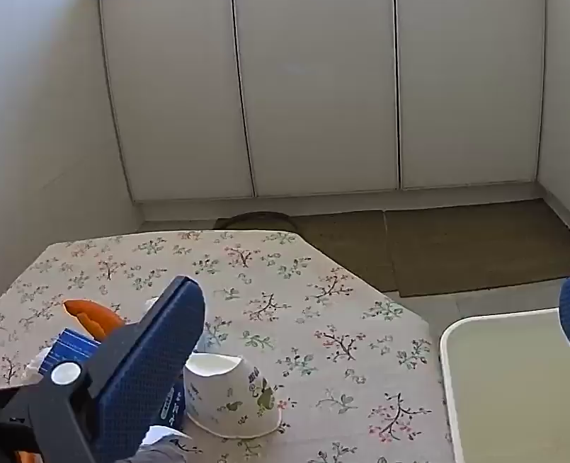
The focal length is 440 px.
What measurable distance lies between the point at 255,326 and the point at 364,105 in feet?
2.433

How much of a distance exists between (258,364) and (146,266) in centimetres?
25.0

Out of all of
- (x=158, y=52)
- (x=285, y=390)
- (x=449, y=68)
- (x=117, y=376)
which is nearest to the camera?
(x=117, y=376)

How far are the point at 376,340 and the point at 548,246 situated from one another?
73.8 cm

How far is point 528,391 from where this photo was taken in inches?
17.52

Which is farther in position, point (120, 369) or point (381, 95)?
point (381, 95)

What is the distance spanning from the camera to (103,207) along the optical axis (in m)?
1.137

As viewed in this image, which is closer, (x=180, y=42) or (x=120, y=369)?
(x=120, y=369)

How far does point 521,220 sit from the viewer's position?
3.467 feet

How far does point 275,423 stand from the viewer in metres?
0.359

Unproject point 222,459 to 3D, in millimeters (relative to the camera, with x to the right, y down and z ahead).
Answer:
(-62, 196, 337)

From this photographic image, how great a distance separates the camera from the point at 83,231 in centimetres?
103.8

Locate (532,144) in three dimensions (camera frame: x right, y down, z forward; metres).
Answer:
(0.666, -0.223, 1.031)

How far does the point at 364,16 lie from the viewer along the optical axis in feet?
3.093

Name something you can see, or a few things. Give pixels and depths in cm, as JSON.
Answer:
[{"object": "white bin", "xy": [532, 420], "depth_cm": 42.6}]

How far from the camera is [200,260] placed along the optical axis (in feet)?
1.987

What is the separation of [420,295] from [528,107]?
23.00 inches

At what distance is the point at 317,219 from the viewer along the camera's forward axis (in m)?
1.226
